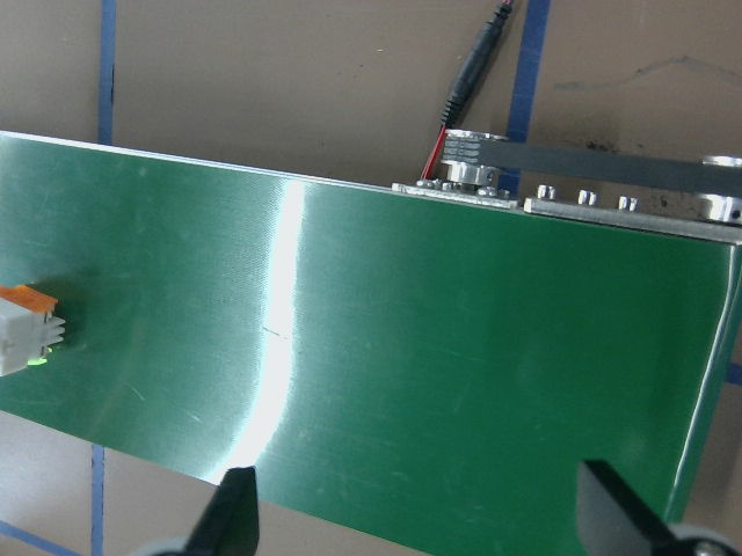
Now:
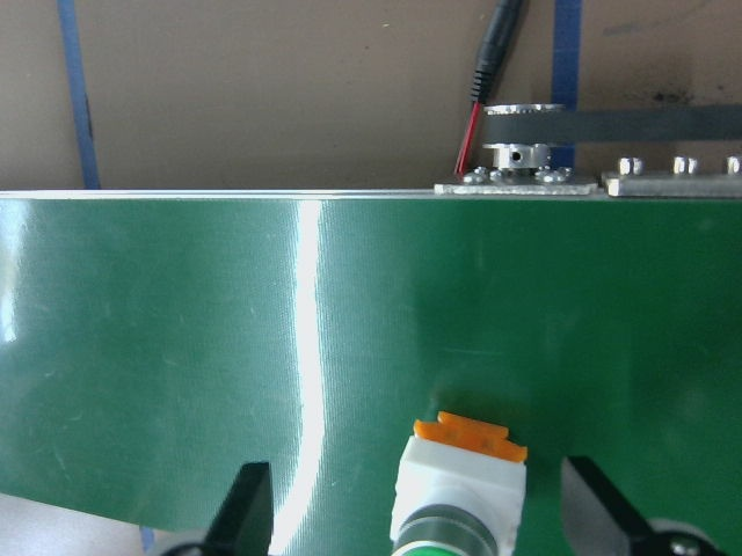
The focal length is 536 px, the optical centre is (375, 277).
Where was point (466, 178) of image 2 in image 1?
[418, 183]
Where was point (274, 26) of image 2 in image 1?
[287, 34]
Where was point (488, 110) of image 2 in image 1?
[448, 132]
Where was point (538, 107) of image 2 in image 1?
[487, 136]
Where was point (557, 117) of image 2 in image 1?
[499, 146]
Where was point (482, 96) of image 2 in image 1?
[449, 122]
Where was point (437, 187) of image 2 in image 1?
[394, 185]
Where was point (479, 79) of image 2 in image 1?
[449, 107]
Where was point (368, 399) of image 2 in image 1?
[313, 353]
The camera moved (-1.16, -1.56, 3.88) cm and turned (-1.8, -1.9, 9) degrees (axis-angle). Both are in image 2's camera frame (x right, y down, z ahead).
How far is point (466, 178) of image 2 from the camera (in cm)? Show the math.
Same point in image 1: (418, 183)
Lens distortion: small
With the camera's turn undone = (418, 183) rotated by (1.8, 1.9, -9) degrees = (419, 158)
Parallax in x = 419 − 466 = -47 px
Pixels from centre = 419 − 375 = 44 px
Depth = (focal length × move right − pixels from centre × move ahead) ÷ parallax = (536 × (-1.16) − 44 × 3.88) ÷ (-47) = (-621.76 − 170.72) ÷ (-47) = -792.48 ÷ (-47) = 16.9 cm
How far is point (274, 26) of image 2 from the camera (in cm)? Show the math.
Same point in image 1: (287, 34)
Lens distortion: small
With the camera's turn undone = (287, 34) rotated by (1.8, 1.9, -9) degrees = (265, 31)
Parallax in x = 265 − 274 = -9 px, too small to triangulate
Depth ≈ 24.3 cm
